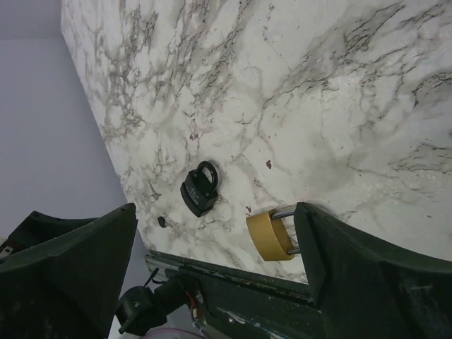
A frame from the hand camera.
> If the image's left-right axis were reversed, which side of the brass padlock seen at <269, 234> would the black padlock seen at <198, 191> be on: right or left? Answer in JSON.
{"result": "right"}
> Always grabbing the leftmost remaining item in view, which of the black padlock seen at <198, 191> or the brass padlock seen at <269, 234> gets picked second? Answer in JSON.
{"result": "the brass padlock"}
